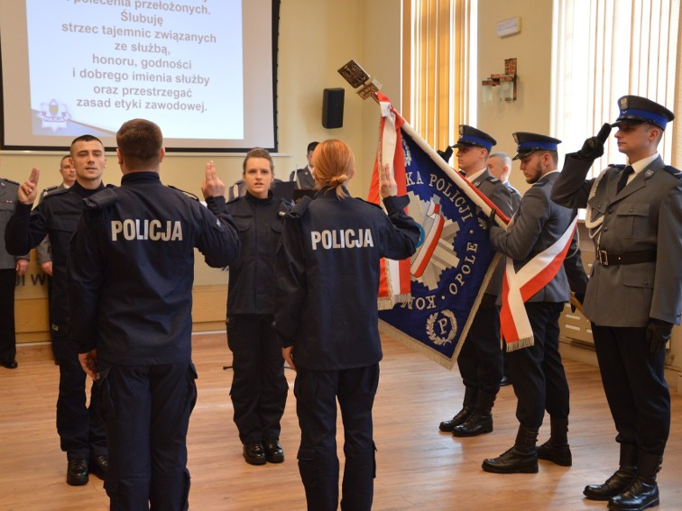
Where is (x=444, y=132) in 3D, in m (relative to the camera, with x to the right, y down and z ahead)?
(1.01, -1.21, 7.66)

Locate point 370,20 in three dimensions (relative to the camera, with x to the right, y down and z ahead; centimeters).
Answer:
(34, -275, 912)

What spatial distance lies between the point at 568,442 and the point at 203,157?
217 inches

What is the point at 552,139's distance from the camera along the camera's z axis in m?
3.74

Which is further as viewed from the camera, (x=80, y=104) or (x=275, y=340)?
(x=80, y=104)

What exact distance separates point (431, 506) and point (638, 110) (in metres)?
1.86

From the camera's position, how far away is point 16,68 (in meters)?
7.69

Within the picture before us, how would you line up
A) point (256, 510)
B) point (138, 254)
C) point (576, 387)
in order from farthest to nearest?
point (576, 387) > point (256, 510) > point (138, 254)

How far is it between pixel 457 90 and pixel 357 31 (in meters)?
2.37

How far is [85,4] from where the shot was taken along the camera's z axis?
25.9 feet

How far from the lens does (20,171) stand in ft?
25.7

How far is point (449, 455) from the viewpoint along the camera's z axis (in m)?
3.98

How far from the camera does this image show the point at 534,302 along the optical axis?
12.5 ft

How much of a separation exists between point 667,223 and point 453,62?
4.76 metres

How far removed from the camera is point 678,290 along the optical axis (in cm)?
304

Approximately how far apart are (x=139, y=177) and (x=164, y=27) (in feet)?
20.1

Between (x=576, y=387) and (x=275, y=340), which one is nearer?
(x=275, y=340)

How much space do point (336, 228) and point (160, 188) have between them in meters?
0.62

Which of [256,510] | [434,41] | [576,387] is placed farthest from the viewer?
[434,41]

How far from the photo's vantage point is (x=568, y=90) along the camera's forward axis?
6.19 meters

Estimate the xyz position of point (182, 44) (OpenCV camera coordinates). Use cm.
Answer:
(-168, -224, 829)

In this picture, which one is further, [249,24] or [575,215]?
[249,24]

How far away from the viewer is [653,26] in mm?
5432
